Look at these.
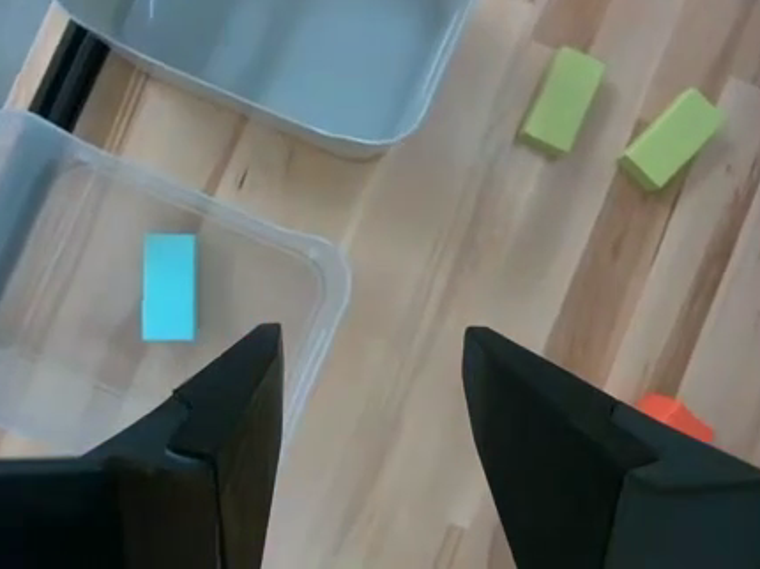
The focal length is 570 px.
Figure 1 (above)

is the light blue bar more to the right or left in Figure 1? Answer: left
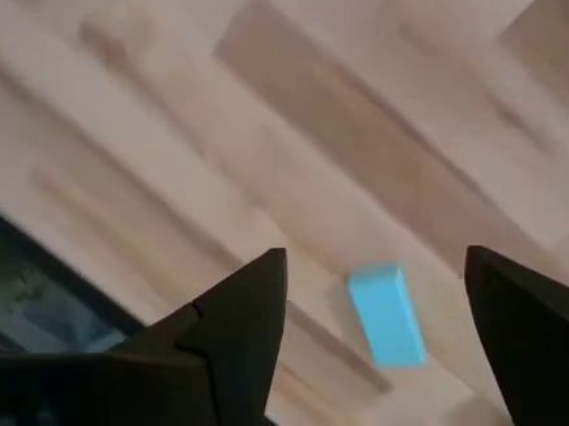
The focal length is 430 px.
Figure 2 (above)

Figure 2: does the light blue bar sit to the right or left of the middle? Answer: right
